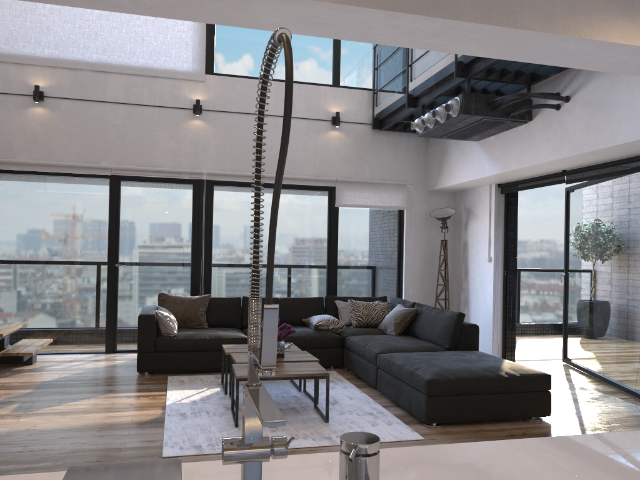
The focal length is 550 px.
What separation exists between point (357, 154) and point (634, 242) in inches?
132

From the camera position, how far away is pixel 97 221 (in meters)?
6.35

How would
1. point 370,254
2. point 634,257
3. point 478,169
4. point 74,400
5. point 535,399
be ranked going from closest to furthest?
point 535,399 → point 74,400 → point 634,257 → point 478,169 → point 370,254

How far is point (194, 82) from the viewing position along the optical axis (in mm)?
6566

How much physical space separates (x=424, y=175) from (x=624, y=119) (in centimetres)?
333

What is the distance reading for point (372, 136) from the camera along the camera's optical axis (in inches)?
280

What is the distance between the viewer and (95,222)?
6347 millimetres

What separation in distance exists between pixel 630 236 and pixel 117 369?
504cm

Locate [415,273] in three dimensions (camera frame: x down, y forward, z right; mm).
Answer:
(326, 7261, 1249)

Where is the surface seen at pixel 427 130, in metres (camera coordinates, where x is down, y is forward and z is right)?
(-1.20, 5.67, 1.10)

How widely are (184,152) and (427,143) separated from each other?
3119 mm

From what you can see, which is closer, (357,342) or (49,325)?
(357,342)

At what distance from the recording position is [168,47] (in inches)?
255

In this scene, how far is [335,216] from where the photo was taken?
7045 millimetres

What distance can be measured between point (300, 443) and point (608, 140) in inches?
125

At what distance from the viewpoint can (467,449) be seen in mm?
1385

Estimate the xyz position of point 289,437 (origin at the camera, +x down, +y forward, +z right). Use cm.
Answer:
(121, 356, -19)

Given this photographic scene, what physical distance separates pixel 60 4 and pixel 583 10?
2342 mm

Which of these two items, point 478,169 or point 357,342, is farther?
point 478,169

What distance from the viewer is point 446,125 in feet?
17.7

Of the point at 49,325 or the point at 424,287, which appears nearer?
the point at 49,325

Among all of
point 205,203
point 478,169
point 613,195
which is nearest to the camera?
point 613,195

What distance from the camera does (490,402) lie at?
12.9ft
